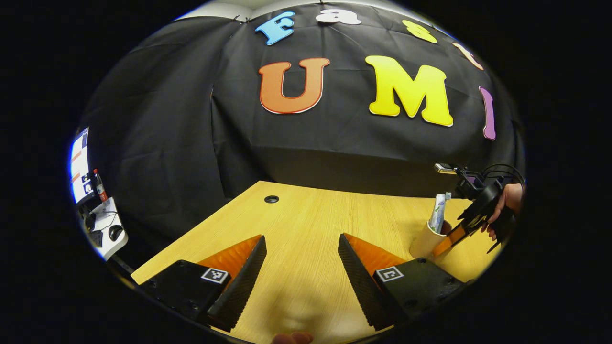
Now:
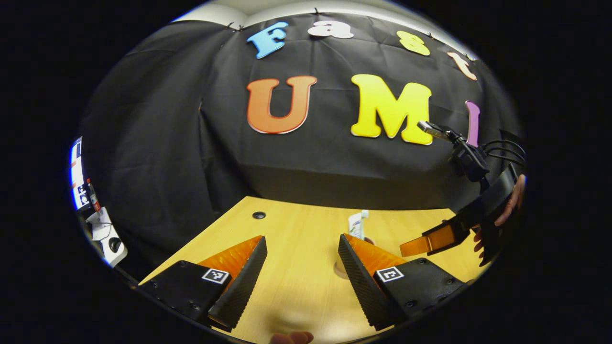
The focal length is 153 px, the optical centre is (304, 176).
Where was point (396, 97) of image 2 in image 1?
[412, 78]
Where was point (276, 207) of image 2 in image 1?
[289, 191]
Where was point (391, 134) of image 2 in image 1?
[411, 114]
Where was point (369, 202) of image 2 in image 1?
[390, 184]
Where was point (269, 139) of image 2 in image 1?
[284, 119]
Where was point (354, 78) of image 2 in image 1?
[368, 59]
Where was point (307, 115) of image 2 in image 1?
[322, 94]
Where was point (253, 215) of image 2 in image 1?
[265, 199]
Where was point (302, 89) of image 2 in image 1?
[316, 70]
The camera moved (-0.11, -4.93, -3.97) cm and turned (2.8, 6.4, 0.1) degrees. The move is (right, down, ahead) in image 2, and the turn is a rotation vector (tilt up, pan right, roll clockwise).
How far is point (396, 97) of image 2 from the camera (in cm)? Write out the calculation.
Same point in image 1: (412, 78)
Lens distortion: too large to triangulate
Depth ≈ 43.1 cm
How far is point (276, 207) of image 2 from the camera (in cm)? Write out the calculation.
Same point in image 1: (289, 191)
Lens distortion: small
Corrected for the turn = (289, 191) rotated by (-2.8, -6.4, -0.1) degrees = (271, 199)
Shift in y = 199 − 207 = -8 px, too small to triangulate
Depth ≈ 59.0 cm
